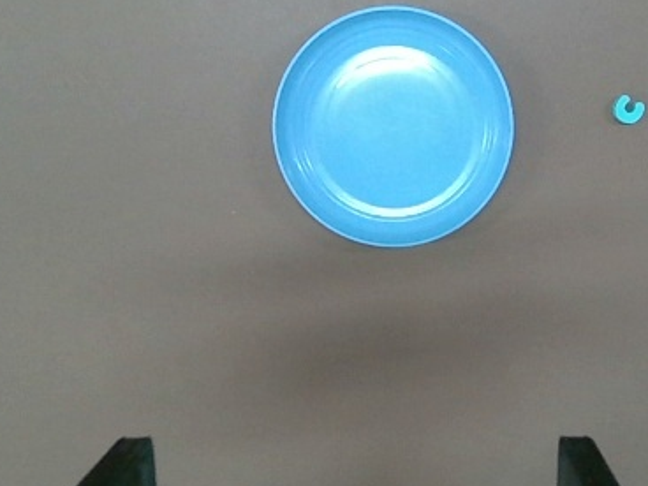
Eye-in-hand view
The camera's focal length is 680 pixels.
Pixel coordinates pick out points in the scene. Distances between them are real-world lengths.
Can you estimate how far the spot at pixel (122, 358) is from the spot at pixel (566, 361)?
15.8 inches
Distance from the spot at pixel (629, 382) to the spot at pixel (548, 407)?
3.1 inches
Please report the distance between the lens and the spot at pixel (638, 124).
21.8 inches
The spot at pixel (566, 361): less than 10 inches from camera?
no
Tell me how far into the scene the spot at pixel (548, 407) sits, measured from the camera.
24.5 inches
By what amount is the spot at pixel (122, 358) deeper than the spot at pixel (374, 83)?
3.3 inches
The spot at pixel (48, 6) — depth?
22.8 inches
